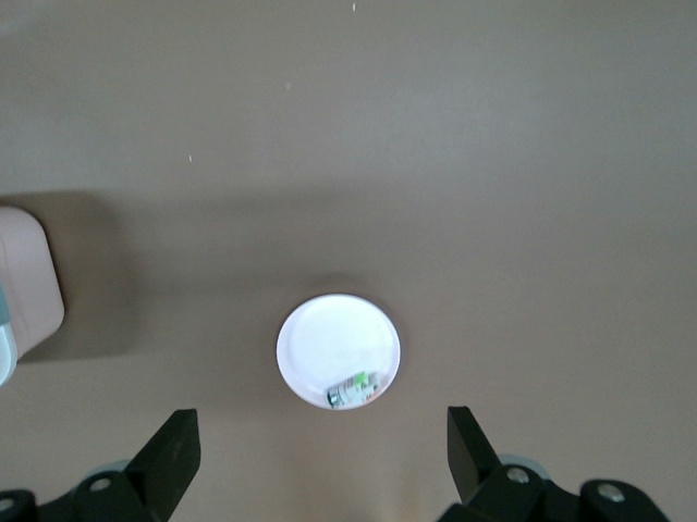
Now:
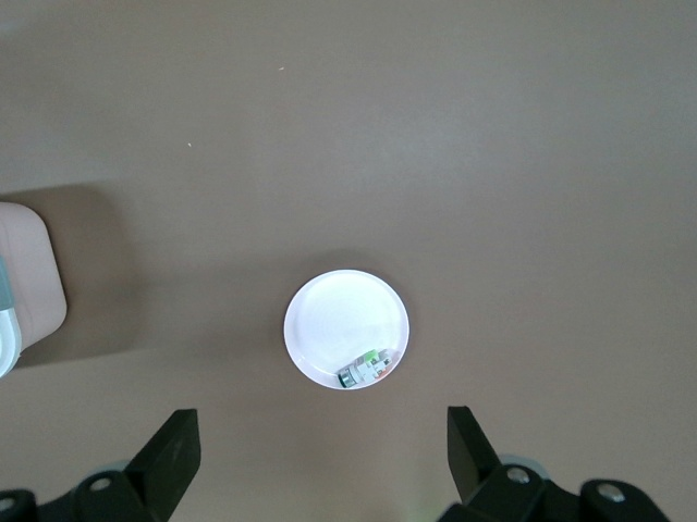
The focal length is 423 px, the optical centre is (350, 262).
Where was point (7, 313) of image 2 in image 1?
[2, 329]
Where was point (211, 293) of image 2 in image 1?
[207, 305]
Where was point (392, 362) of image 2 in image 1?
[381, 387]
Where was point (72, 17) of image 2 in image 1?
[72, 17]
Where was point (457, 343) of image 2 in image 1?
[447, 370]
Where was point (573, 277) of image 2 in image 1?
[570, 316]
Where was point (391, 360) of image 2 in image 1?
[380, 384]
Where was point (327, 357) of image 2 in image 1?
[318, 375]
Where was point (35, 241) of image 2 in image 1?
[33, 248]
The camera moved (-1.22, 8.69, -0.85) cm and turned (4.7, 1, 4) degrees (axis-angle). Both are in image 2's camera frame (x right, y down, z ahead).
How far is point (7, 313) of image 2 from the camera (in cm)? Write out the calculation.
Match in image 1: (2, 329)
Lens distortion: small
Without the rotation = (2, 329) rotated by (-4.7, -1, -4) degrees = (-10, 392)
Disparity in y = 392 - 313 = 79 px
Pixels from centre = 392 - 262 = 130 px
Depth = (focal length · move down - pixels from centre · move ahead) / disparity = (423 · 8.69 - 130 · (-0.85)) / 79 = (3675.87 - (-110.5)) / 79 = 3786.37 / 79 = 47.9 cm
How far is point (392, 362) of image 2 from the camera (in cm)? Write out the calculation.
Match in image 1: (381, 387)
Lens distortion: small
Without the rotation = (381, 387) rotated by (-4.7, -1, -4) degrees = (384, 423)
Disparity in y = 423 - 362 = 61 px
Pixels from centre = 423 - 262 = 161 px
Depth = (focal length · move down - pixels from centre · move ahead) / disparity = (423 · 8.69 - 161 · (-0.85)) / 61 = (3675.87 - (-136.85)) / 61 = 3812.72 / 61 = 62.5 cm
